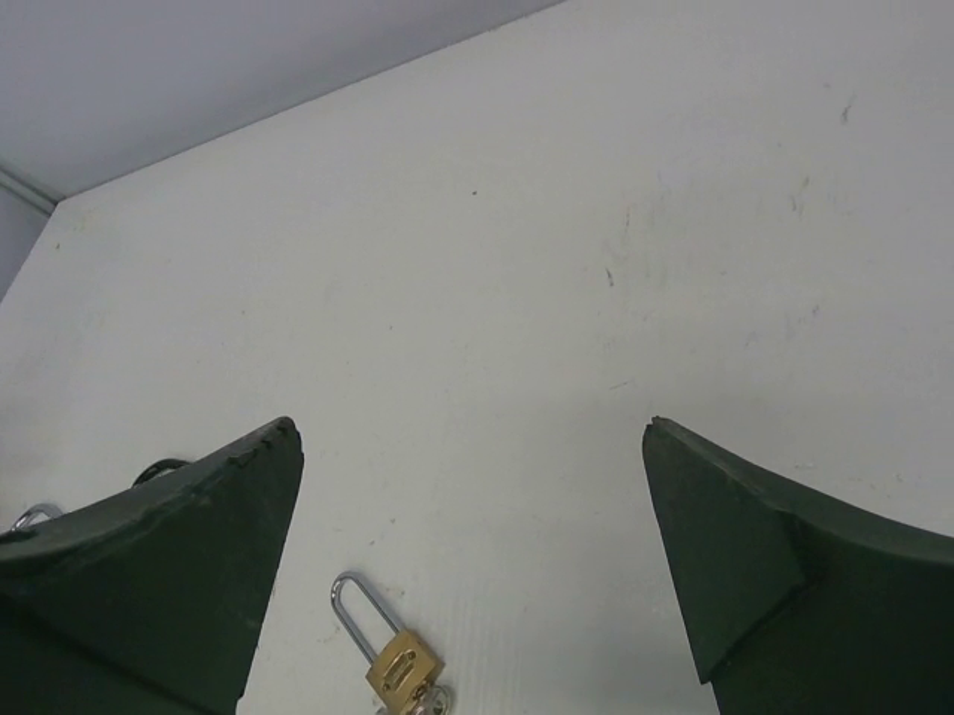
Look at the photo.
[request] Sideways distance, fingertips to the small brass padlock?
[reply] 32 mm left
